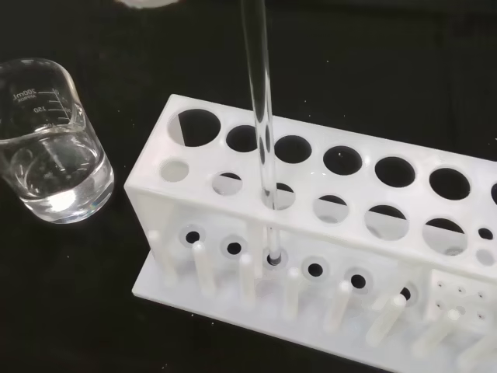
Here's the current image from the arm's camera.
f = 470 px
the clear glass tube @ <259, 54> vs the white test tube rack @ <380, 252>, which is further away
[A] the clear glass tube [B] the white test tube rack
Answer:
B
